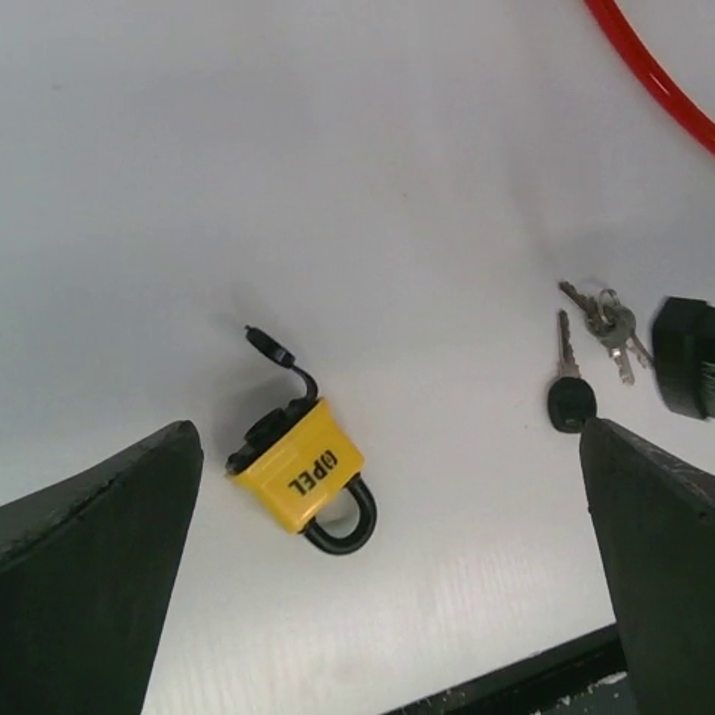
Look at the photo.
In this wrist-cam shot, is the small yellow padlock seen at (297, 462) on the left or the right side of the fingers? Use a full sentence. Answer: The lateral correction needed for the small yellow padlock seen at (297, 462) is to the left.
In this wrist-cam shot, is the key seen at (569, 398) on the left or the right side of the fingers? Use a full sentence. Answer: The lateral correction needed for the key seen at (569, 398) is to the right.
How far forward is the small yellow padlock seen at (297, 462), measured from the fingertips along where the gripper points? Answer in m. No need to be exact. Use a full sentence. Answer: The axial distance from the jaws to the small yellow padlock seen at (297, 462) is 0.05 m.
